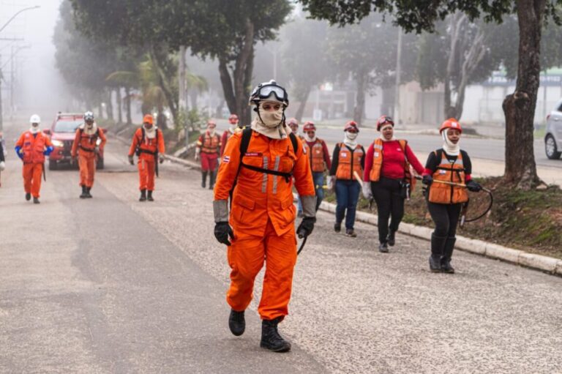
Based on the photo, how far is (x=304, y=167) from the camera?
658cm

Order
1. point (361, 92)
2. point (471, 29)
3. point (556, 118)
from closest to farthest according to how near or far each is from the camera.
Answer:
point (556, 118), point (471, 29), point (361, 92)

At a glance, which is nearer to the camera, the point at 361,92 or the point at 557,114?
the point at 557,114

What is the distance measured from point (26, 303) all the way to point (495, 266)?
18.6 ft

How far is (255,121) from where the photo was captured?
21.0ft

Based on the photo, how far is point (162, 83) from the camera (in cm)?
4034

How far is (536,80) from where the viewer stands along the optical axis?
13.6 metres

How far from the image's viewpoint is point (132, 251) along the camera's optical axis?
36.2 ft

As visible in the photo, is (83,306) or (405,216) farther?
(405,216)

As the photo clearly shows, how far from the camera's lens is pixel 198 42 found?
29.1 m

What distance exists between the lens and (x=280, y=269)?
629 centimetres

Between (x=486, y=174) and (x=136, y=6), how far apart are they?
17008mm

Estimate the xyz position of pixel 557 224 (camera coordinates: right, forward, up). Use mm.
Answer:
(3752, 11773, -507)

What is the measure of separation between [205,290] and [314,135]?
6553mm

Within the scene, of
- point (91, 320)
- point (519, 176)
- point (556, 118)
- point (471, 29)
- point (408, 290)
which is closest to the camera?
point (91, 320)

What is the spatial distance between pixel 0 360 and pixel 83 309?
161 centimetres

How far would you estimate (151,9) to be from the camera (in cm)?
2998

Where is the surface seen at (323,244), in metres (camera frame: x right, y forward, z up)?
(0.59, 12.07, -0.80)

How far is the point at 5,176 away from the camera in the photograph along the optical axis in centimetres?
2514

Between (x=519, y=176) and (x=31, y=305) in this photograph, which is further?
(x=519, y=176)

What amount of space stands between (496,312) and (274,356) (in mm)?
2559

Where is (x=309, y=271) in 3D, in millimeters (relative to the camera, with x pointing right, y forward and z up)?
(324, 9727, -952)

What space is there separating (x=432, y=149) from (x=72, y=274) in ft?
78.5
